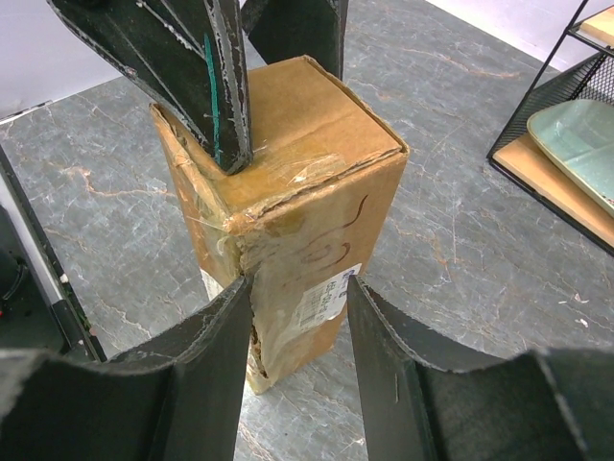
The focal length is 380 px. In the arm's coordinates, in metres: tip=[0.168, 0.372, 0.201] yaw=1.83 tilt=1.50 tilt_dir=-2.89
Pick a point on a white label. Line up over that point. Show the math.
White label: at (322, 302)
Where the gripper would land: (298, 395)
Offset right in the image ≈ 0.012 m
Offset up in the image ≈ 0.018 m
Image right, in the arm's axes = (cos(yaw), sin(yaw)) = (cos(1.83), sin(1.83)) = (-0.256, 0.967)
Image up, in the arm's axes = (-sin(yaw), cos(yaw)) = (-0.967, -0.256)
Move = offset right · image right + offset up · image up = 0.012 · (-0.256, 0.967) + 0.018 · (-0.967, -0.256) = (-0.020, 0.007) m
Target = tip + move = (0.168, 0.372) + (-0.020, 0.007) = (0.148, 0.379) m
Length of the move = √((-0.020)² + 0.007²) = 0.021 m
Lined up before moving (within 0.02 m)? 0.021 ≥ 0.02, so no
